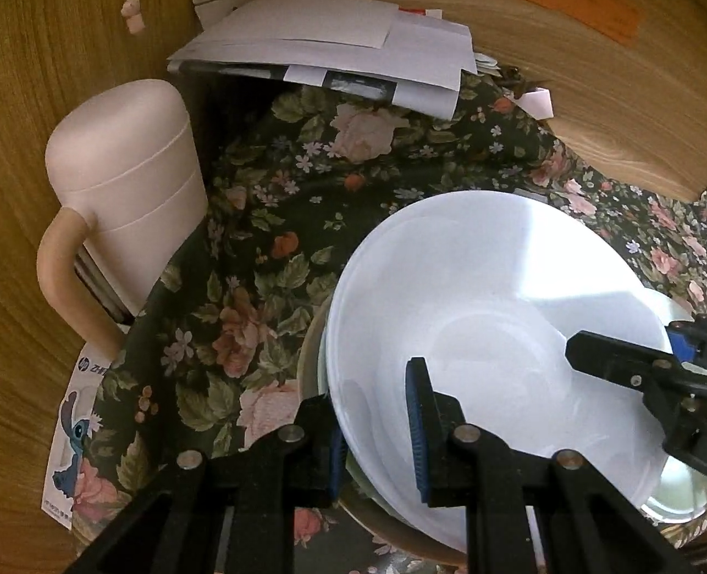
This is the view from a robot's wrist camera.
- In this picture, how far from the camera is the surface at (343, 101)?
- approx. 229 millimetres
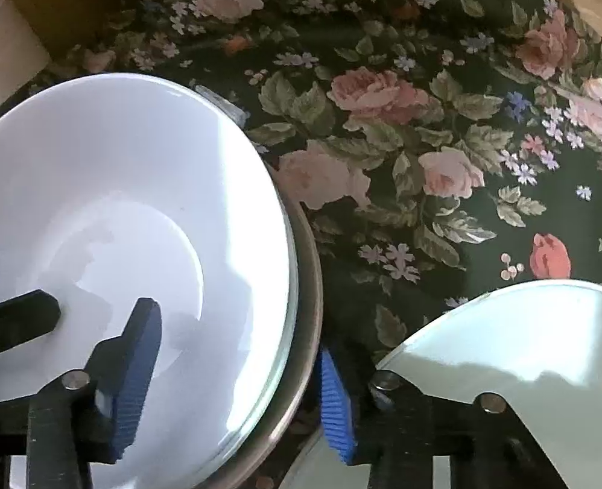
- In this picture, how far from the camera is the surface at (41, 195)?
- approx. 131 millimetres
